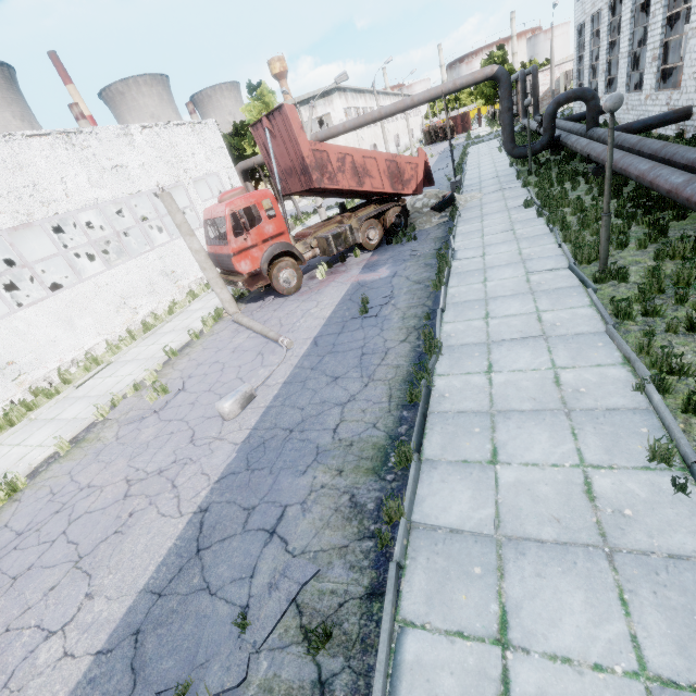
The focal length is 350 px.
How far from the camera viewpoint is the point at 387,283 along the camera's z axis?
1141cm

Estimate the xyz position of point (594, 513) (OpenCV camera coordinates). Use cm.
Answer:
(267, 180, 377)

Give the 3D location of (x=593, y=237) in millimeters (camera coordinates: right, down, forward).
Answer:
(6199, -2790, 8797)

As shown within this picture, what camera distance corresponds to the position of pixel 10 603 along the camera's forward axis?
509 cm

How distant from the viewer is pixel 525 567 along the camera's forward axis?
11.6ft

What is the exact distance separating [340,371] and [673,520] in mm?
5578

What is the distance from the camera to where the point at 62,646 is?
4.30 metres

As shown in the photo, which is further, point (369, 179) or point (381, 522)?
point (369, 179)

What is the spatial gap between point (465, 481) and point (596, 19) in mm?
38621

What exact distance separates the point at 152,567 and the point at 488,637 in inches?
173

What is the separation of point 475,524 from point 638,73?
1186 inches

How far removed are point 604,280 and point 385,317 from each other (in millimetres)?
4914

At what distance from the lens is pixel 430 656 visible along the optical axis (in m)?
3.16

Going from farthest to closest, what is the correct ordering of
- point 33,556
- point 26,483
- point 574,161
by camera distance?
point 574,161 → point 26,483 → point 33,556

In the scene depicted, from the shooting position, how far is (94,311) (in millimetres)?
14234

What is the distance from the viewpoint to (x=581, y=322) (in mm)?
6645

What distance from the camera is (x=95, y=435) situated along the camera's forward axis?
28.2 ft

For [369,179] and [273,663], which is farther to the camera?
[369,179]

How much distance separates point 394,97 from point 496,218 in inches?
2613

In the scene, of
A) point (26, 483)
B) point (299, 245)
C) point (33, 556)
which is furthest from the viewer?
point (299, 245)

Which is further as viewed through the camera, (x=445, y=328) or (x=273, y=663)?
(x=445, y=328)

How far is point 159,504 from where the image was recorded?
19.4 feet

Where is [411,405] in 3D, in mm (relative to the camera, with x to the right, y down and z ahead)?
(1116, 1002, 6105)
